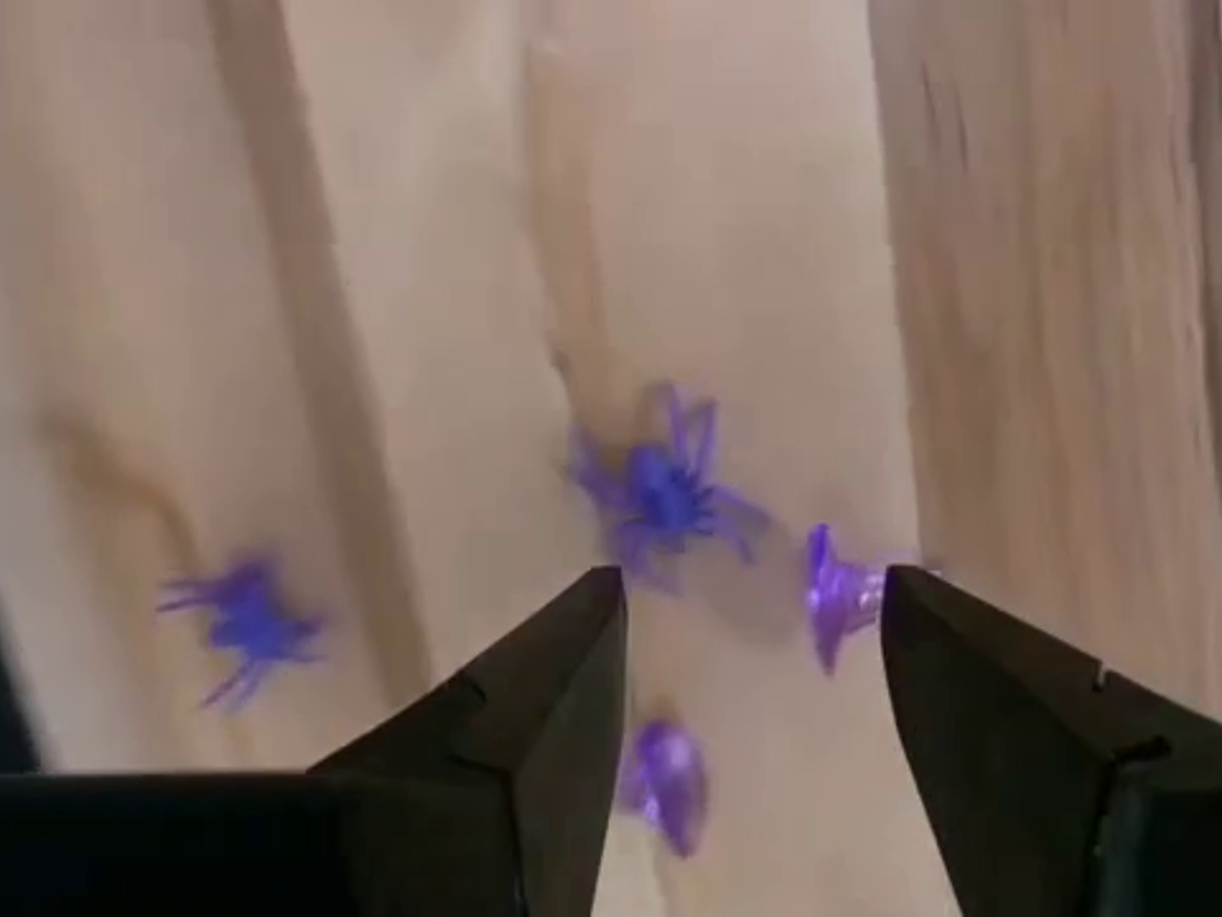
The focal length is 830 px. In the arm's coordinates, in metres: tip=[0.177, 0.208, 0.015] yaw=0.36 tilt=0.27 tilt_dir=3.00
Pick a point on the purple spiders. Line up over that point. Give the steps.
Purple spiders: at (668, 492)
Spot straight below the gripper: (789, 542)
Error right in the picture ≈ -0.019 m
Error up in the picture ≈ 0.007 m
Picture right, in the arm's axes = (cos(yaw), sin(yaw)) = (cos(0.36), sin(0.36)) = (0.936, 0.352)
Picture up, in the arm's axes = (-sin(yaw), cos(yaw)) = (-0.352, 0.936)
Move = error right × picture right + error up × picture up = -0.019 × (0.936, 0.352) + 0.007 × (-0.352, 0.936) = (-0.020, 0.000) m
Target = tip + move = (0.177, 0.208) + (-0.020, 0.000) = (0.157, 0.208) m
Distance to move = √((-0.020)² + 0.000²) = 0.02000 m
Lined up before the move (within 0.02 m)? 0.02000 ≥ 0.02, so no
